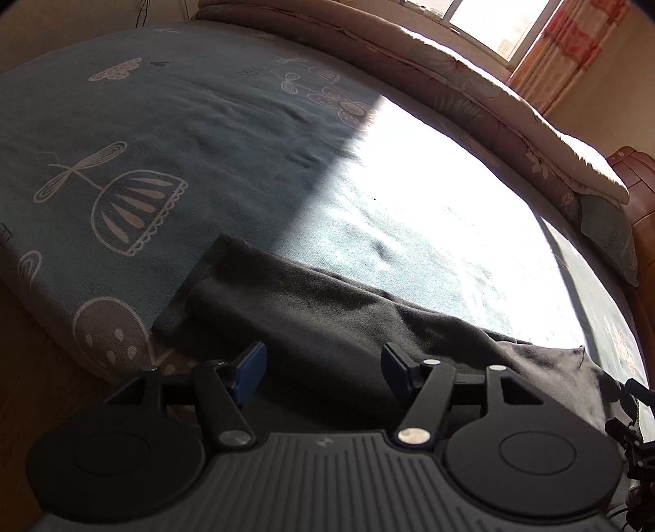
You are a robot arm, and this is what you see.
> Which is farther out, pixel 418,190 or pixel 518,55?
pixel 518,55
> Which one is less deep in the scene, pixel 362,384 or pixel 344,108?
pixel 362,384
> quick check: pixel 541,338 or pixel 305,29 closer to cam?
pixel 541,338
